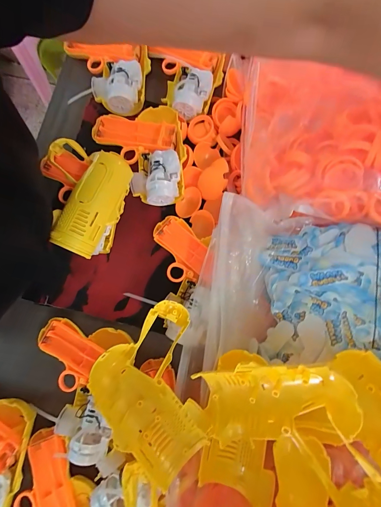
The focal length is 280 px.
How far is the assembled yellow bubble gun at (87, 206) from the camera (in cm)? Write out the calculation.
Endpoints: (76, 142), (76, 254)
Actual span ≈ 14.4 cm
Span in the image = 254 − 142 = 112 px
Depth = focal length × actual span / span in the image = 280 × 14.4 / 112 = 36.0 cm
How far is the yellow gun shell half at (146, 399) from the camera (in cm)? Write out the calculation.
Endpoints: (144, 321), (169, 487)
Actual span ≈ 17.3 cm
Span in the image = √((169 − 144)² + (487 − 321)²) = 168 px
Depth = focal length × actual span / span in the image = 280 × 17.3 / 168 = 28.8 cm
